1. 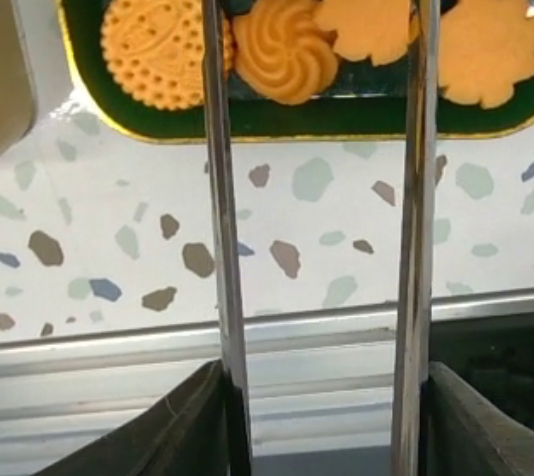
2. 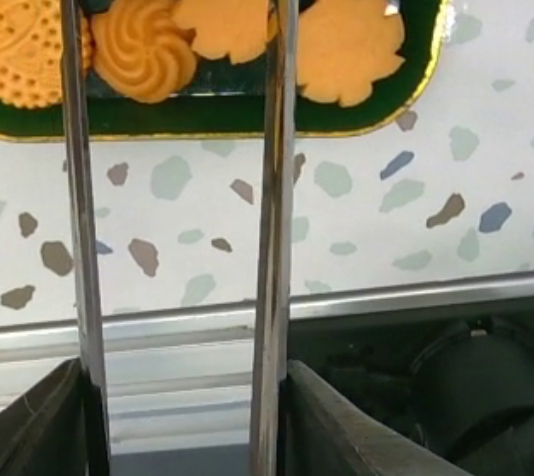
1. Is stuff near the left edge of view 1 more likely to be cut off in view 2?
yes
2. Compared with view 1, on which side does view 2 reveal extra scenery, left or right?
right
